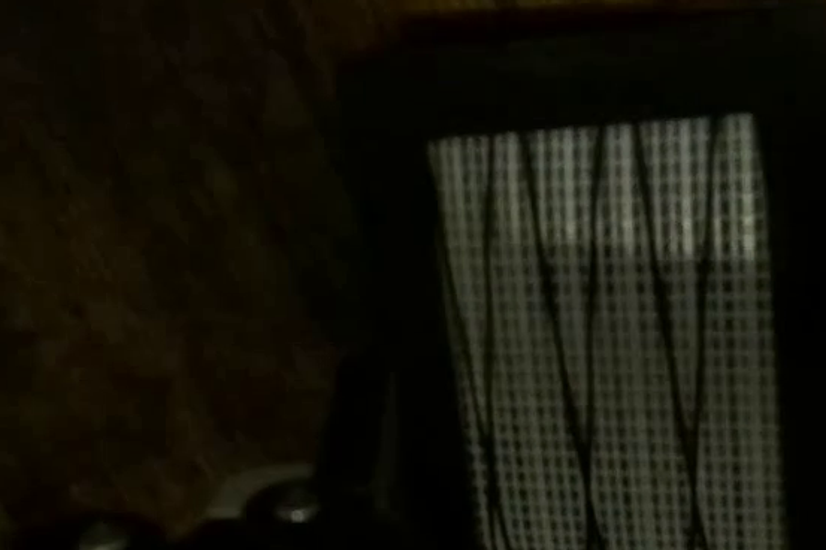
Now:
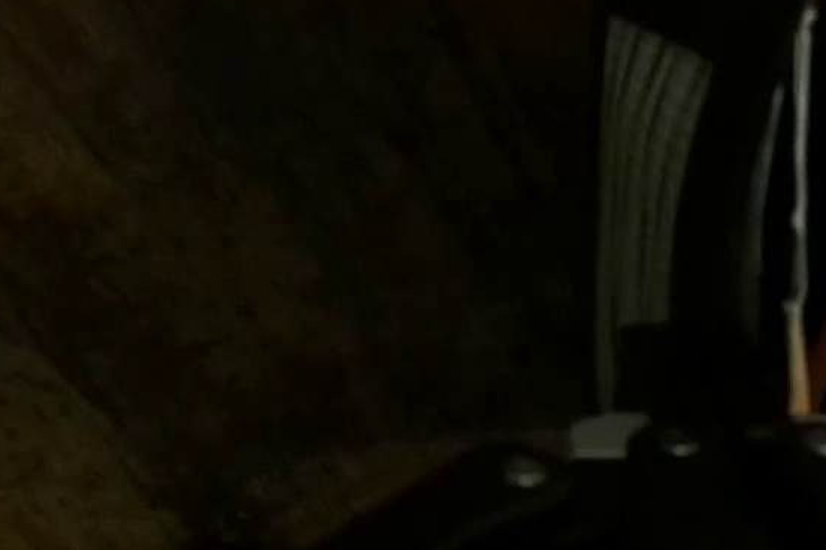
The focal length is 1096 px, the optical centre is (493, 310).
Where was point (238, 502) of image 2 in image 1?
[59, 502]
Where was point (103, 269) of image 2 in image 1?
out of view
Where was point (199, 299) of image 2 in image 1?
[30, 288]
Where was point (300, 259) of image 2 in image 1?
[130, 263]
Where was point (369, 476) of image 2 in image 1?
[189, 502]
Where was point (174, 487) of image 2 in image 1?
out of view
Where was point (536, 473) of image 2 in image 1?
on the gripper
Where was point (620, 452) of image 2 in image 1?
on the gripper
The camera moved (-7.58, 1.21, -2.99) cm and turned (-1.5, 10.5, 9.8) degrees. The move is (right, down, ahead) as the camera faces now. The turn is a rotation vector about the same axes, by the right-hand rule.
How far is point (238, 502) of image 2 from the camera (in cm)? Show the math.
Same point in image 1: (59, 502)
Lens distortion: small
With the camera's turn undone = (59, 502) rotated by (1.5, -10.5, -9.8) degrees = (-148, 584)
Shift in x = -148 - 238 = -386 px
Pixels from centre = -148 - 493 = -641 px
Depth = (focal length * move right - pixels from centre * move ahead) / shift = (1096 * (-7.58) - (-641) * (-2.99)) / (-386) = (-8307.68 - 1916.59) / (-386) = -10224.27 / (-386) = 26.5 cm
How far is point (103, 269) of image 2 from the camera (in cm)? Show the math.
Same point in image 1: out of view, so can't triangulate
Estimated depth ≈ 24.1 cm
